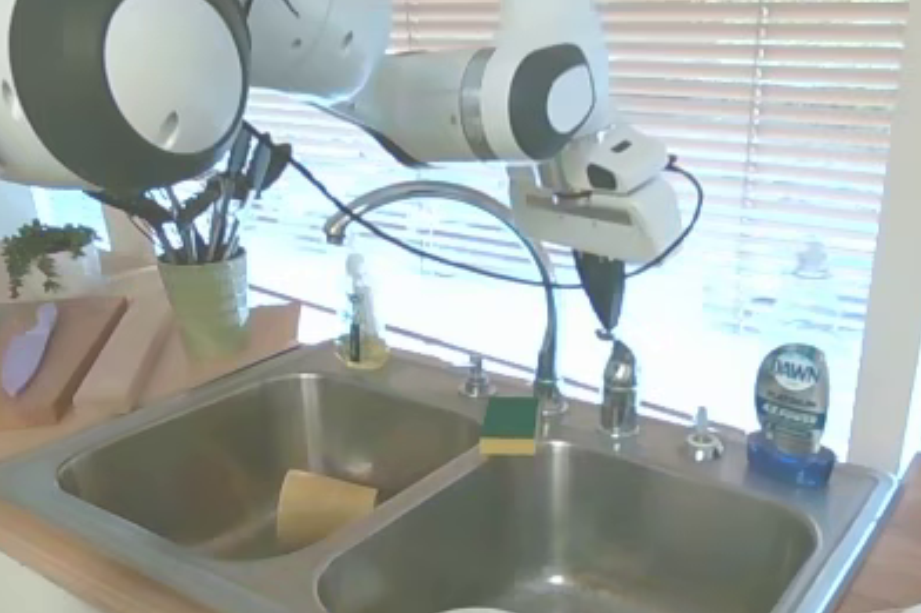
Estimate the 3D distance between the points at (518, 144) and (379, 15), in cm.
19.3
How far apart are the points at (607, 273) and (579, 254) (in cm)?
3.8
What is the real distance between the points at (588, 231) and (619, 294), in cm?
8.5
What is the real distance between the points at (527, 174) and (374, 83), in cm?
22.0
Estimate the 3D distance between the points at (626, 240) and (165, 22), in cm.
52.9
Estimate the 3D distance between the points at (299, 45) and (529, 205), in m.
0.43
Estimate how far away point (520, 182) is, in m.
0.92
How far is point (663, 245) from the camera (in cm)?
82.5
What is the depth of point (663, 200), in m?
0.81
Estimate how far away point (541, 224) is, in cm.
92.8
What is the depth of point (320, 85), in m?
0.56
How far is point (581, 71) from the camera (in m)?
0.74
